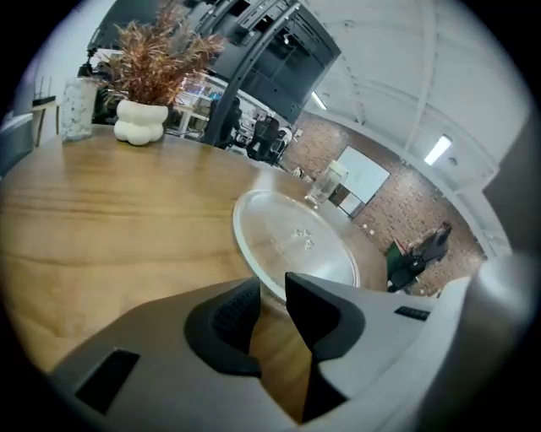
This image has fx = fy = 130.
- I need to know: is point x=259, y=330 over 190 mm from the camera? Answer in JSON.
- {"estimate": false}
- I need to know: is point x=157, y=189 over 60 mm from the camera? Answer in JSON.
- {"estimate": true}
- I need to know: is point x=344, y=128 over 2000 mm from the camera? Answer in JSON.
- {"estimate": true}
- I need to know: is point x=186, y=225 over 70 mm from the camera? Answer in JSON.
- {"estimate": true}
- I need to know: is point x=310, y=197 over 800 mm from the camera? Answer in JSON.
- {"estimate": false}
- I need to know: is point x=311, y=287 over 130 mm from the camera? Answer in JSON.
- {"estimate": false}
